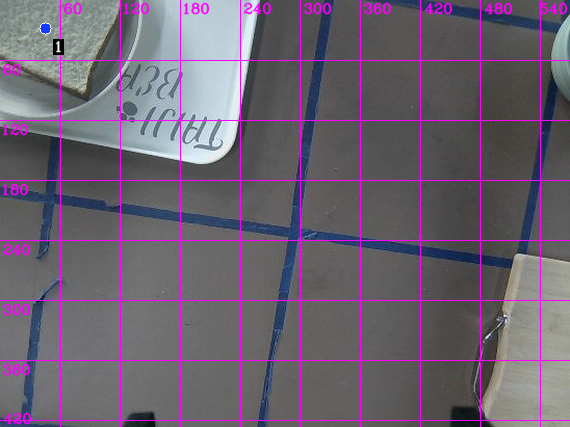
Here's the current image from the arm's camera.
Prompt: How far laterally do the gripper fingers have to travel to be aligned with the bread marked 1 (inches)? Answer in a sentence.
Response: Measured sideways from the fingers, the position of the bread marked 1 is 8.1 inches left.

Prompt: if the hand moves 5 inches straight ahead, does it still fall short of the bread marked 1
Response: yes

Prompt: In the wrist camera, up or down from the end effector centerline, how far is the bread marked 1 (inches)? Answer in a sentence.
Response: Relative to where the jaws point in the wrist view, the bread marked 1 is 8.6 inches up.

